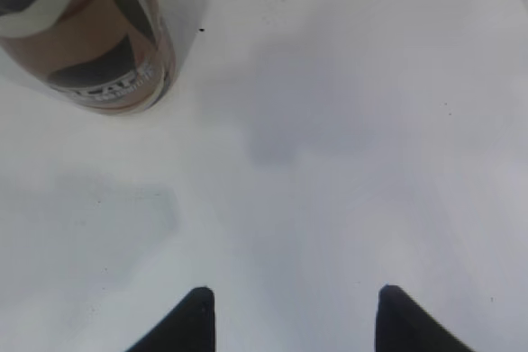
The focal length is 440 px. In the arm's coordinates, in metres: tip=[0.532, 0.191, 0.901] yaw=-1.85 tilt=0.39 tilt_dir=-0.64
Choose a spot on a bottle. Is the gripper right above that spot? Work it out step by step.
Bottle: at (103, 53)
Spot straight below the gripper: (260, 257)
Gap right in the image ≈ -0.061 m
Gap up in the image ≈ 0.080 m
Image right, in the arm's axes = (cos(yaw), sin(yaw)) = (cos(-1.85), sin(-1.85)) = (-0.276, -0.961)
Image up, in the arm's axes = (-sin(yaw), cos(yaw)) = (0.961, -0.276)
Move = gap right × image right + gap up × image up = -0.061 × (-0.276, -0.961) + 0.080 × (0.961, -0.276) = (0.094, 0.037) m
Target = tip + move = (0.532, 0.191) + (0.094, 0.037) = (0.626, 0.228) m
Length of the move = √(0.094² + 0.037²) = 0.101 m
Lined up (within 0.02 m)? 0.101 ≥ 0.02, so no
